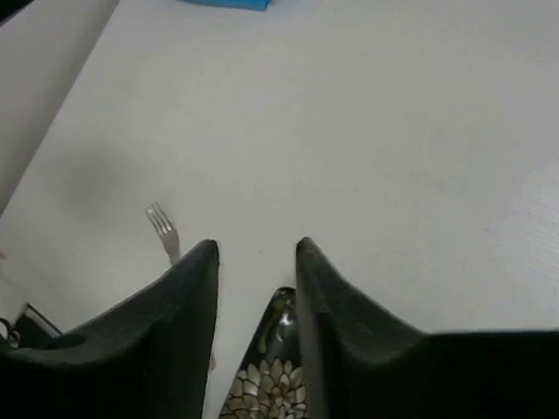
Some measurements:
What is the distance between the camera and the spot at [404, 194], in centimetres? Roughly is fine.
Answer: 50
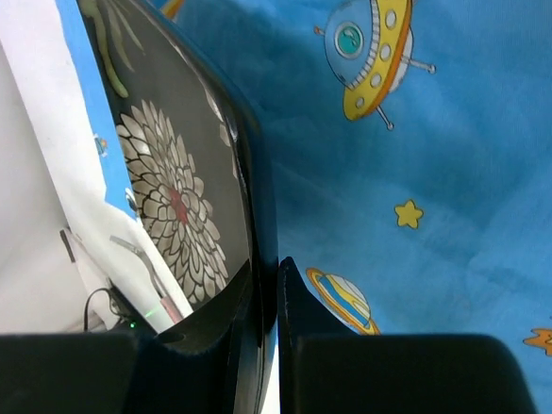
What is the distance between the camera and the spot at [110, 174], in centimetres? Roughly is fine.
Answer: 44
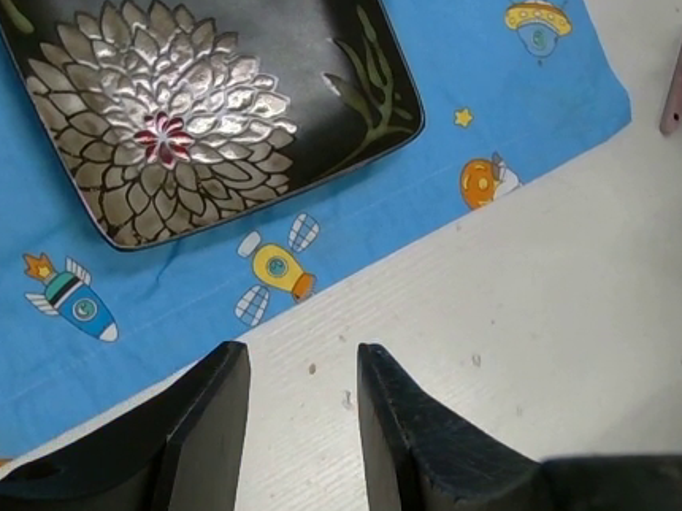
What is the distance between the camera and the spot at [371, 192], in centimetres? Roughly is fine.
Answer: 37
